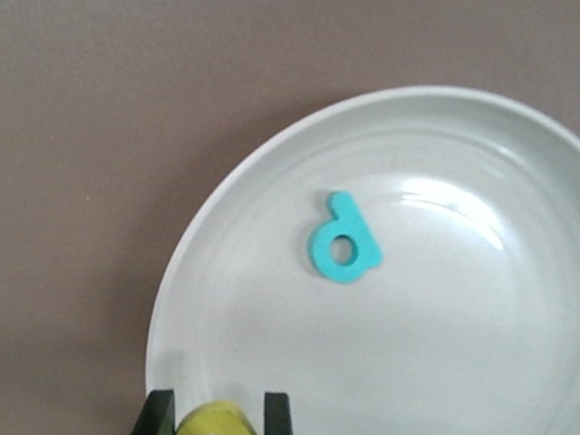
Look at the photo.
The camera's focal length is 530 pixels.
**Question:** is pixel column 475, row 383 closer than 0.5m to the camera
(Y/N)
**Answer:** Y

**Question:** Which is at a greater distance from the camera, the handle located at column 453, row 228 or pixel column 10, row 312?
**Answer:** I'd need a view that shows the handle, and this one doesn't.

**Question:** Estimate the distance that separates the beige plate located at column 554, row 353 and pixel column 352, row 213. (in m)
**Answer:** 0.108m

